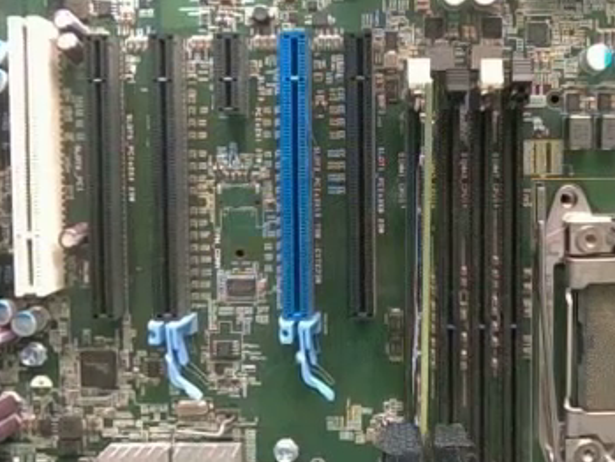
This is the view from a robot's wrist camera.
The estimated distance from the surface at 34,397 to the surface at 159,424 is 4 cm.
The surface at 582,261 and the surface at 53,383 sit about 18 cm from each other.
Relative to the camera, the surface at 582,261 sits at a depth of 21 cm.
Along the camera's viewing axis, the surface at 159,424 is 24 cm out.
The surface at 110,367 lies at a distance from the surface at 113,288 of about 3 cm.
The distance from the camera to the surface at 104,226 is 23 cm.
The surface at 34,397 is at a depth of 25 cm.
